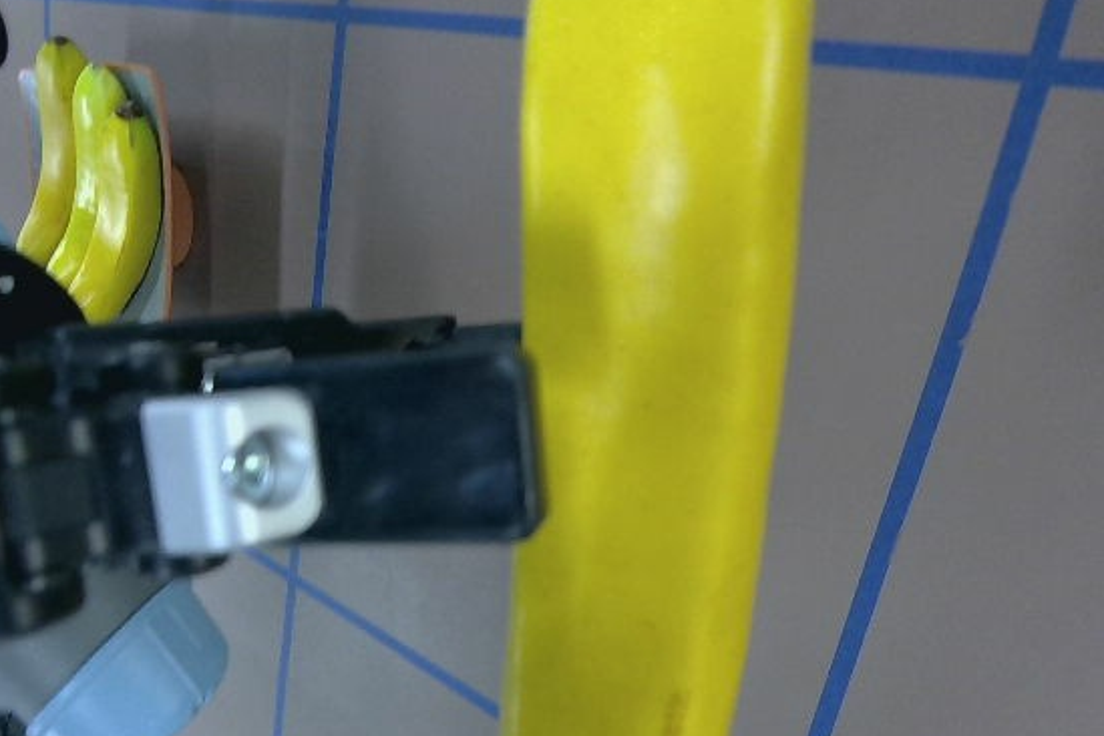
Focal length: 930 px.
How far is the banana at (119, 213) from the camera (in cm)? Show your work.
Real size ≈ 4.6 cm
Opposite edges: (98, 209), (159, 221)
Apparent size = √((159 − 98)² + (221 − 209)²) = 62 px
Distance = focal length × real size / apparent size = 930 × 4.6 / 62 = 69.0 cm
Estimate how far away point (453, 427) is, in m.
0.10
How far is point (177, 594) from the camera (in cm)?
34.5
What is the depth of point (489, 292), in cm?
53.7
